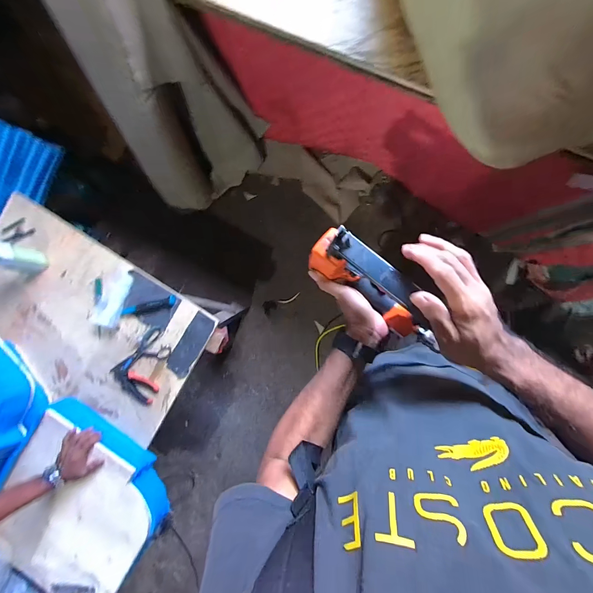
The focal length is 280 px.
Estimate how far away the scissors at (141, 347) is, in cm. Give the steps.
Opposite edges: (111, 369), (170, 349)
True span across the line of sight ≈ 21.9 cm
Apparent span = √((170 - 111)² + (369 - 349)²) = 62 px
Distance = focal length × true span / apparent span = 280 × 21.9 / 62 = 98.9 cm
